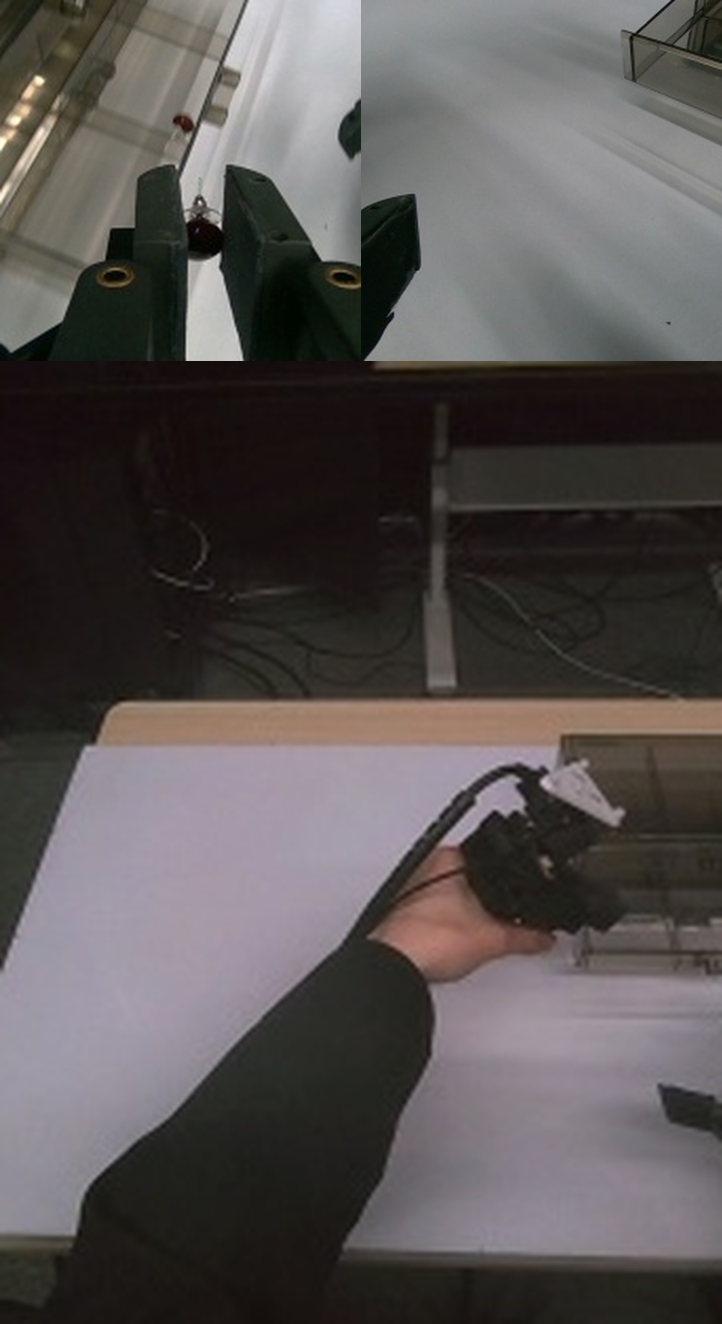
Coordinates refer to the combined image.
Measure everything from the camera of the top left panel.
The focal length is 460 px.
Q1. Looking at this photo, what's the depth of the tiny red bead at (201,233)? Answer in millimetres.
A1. 96 millimetres

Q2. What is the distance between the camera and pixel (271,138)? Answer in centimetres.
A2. 28.0 centimetres

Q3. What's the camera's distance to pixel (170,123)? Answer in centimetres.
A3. 27.5 centimetres

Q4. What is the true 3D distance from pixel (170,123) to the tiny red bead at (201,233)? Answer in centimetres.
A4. 18.5 centimetres

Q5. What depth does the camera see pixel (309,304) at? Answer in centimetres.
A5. 7.0 centimetres

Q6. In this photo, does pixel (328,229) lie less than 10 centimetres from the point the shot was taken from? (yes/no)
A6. no

